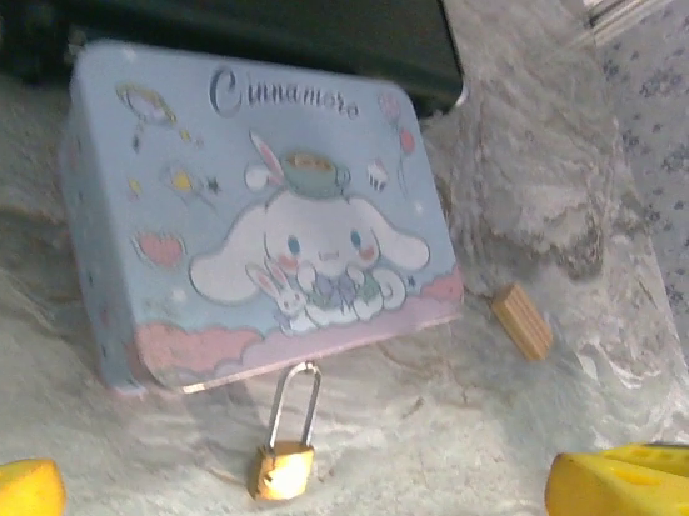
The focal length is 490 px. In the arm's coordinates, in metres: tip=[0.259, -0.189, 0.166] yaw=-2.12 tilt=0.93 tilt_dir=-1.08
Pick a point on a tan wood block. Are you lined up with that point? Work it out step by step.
Tan wood block: at (522, 321)
Going straight down, the gripper lands at: (108, 470)
Gap right in the image ≈ 0.300 m
Gap up in the image ≈ 0.108 m
Image right, in the arm's axes = (cos(yaw), sin(yaw)) = (cos(-2.12), sin(-2.12)) = (-0.522, -0.853)
Image up, in the arm's axes = (-sin(yaw), cos(yaw)) = (0.853, -0.522)
Move = gap right × image right + gap up × image up = 0.300 × (-0.522, -0.853) + 0.108 × (0.853, -0.522) = (-0.064, -0.312) m
New position = tip + move = (0.259, -0.189) + (-0.064, -0.312) = (0.195, -0.501) m
Length of the move = √((-0.064)² + (-0.312)²) = 0.318 m
Lined up (within 0.02 m)? 0.318 ≥ 0.02, so no
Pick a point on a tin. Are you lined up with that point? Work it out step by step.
Tin: at (264, 213)
Going straight down, the gripper lands at: (108, 470)
Gap right in the image ≈ 0.031 m
Gap up in the image ≈ 0.100 m
Image right, in the arm's axes = (cos(yaw), sin(yaw)) = (cos(-2.12), sin(-2.12)) = (-0.522, -0.853)
Image up, in the arm's axes = (-sin(yaw), cos(yaw)) = (0.853, -0.522)
Move = gap right × image right + gap up × image up = 0.031 × (-0.522, -0.853) + 0.100 × (0.853, -0.522) = (0.069, -0.079) m
New position = tip + move = (0.259, -0.189) + (0.069, -0.079) = (0.328, -0.268) m
Length of the move = √(0.069² + (-0.079)²) = 0.105 m
Lined up (within 0.02 m)? 0.105 ≥ 0.02, so no
